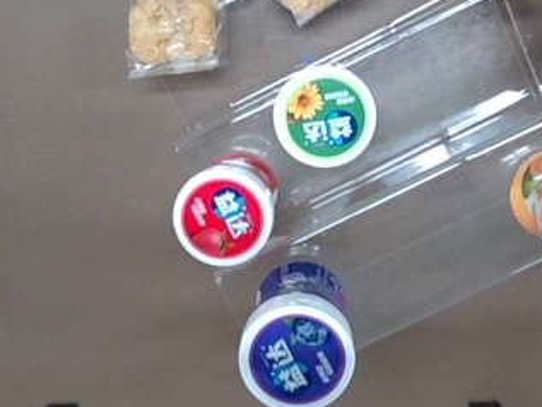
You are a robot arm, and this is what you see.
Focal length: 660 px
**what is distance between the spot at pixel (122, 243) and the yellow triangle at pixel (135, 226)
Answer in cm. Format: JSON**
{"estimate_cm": null}

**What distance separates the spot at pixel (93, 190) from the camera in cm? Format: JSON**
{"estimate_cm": 54.8}

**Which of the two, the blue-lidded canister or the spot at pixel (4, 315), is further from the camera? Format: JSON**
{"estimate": "spot at pixel (4, 315)"}

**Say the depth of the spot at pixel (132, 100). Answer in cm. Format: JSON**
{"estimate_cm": 53.1}

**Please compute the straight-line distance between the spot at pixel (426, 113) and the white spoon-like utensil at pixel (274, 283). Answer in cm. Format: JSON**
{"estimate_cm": null}

